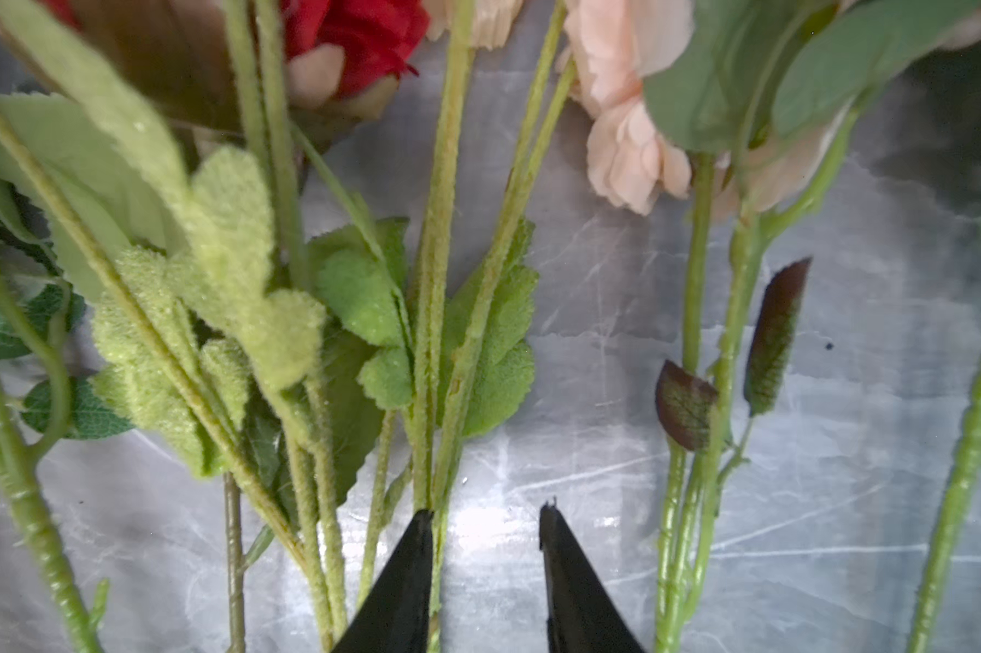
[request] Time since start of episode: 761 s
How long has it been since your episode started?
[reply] 761 s
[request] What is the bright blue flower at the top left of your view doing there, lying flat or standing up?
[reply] The flower at the top left is red, not bright blue.
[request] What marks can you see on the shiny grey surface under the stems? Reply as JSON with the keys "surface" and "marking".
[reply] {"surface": "shiny grey", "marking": "pale scratch-like lines"}
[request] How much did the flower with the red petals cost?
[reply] I can't tell its price from the photo.
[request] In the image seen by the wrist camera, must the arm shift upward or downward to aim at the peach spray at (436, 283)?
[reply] Up.
